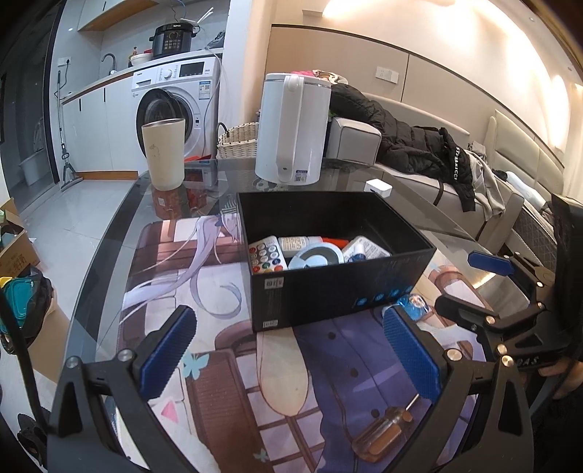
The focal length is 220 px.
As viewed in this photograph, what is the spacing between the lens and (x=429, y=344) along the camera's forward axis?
2.76 inches

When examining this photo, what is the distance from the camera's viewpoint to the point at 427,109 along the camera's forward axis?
1268mm

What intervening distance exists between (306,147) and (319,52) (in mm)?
1397

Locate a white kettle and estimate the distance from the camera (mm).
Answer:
(290, 127), 323 mm

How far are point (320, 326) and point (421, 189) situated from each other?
102.7cm

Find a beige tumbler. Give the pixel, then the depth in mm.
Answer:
(164, 153), 325 mm

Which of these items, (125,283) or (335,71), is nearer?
(125,283)

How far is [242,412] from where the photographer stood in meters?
0.12

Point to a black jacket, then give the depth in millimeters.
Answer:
(412, 142), 1037 millimeters

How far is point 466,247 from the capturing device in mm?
343

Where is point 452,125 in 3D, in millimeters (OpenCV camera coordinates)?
(1265, -914, 1233)

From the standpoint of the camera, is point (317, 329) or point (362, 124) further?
point (362, 124)

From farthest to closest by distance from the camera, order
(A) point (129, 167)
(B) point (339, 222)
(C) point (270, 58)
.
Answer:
(A) point (129, 167) → (C) point (270, 58) → (B) point (339, 222)

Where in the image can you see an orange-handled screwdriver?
(384,433)

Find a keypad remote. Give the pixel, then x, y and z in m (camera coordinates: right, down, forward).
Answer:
(267, 255), at (-0.025, 0.015, 0.236)

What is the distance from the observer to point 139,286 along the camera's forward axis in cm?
19.5

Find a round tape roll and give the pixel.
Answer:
(316, 257)

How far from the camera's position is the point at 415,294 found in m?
0.21

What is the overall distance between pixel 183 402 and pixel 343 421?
119mm

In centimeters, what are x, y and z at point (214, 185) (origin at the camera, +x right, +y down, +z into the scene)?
(-14.7, -11.0, 40.5)

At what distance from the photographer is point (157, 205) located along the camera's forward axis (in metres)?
0.33

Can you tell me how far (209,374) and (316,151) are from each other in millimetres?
420

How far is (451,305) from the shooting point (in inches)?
5.04
